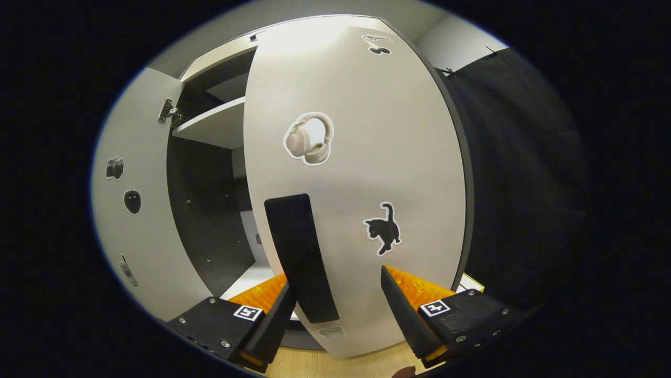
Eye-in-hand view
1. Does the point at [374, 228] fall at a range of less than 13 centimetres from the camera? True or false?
False.
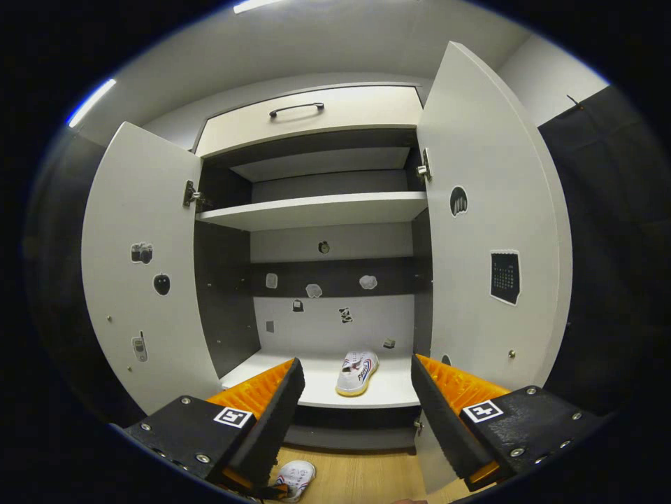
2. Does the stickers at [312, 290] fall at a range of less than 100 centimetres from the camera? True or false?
True.
